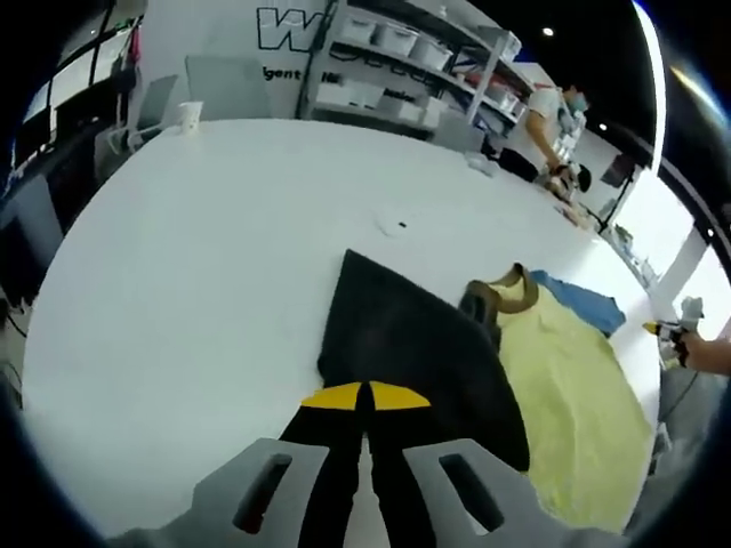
Prompt: How far away from the viewer does the spot at (x=322, y=324) sit, in centimeters? A rough figure will do.
Response: Depth: 17 cm.

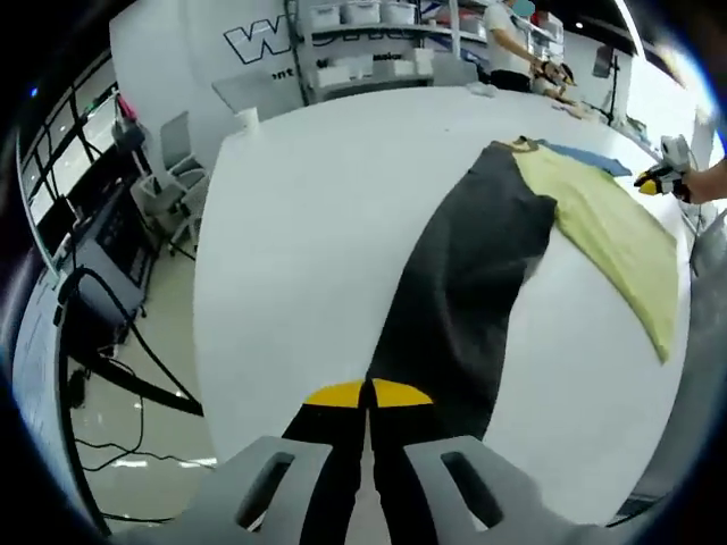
Prompt: How far away from the viewer does the spot at (x=420, y=305) sit, in centimeters? A rough figure will do.
Response: Depth: 17 cm.

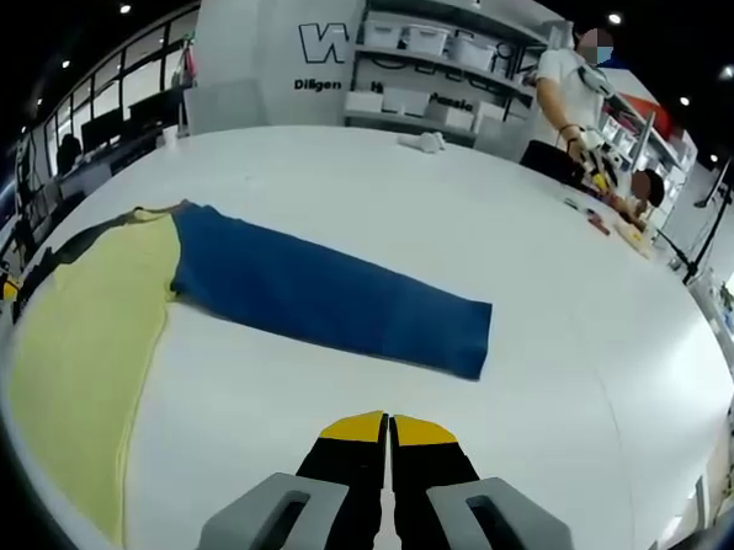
Prompt: How far away from the viewer does the spot at (x=280, y=247) sit, in centimeters? A rough figure will do.
Response: Depth: 27 cm.

